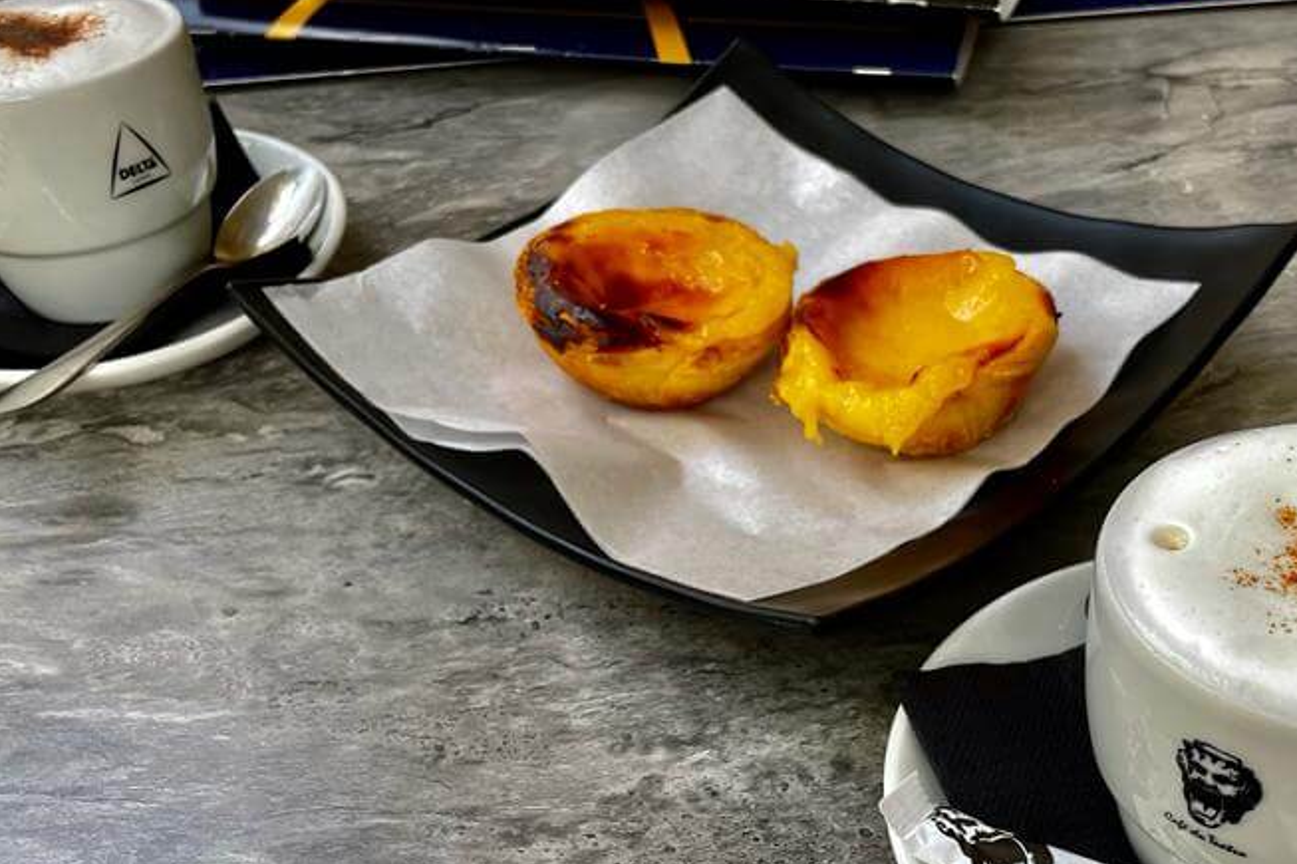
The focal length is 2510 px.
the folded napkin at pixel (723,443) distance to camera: 635 mm
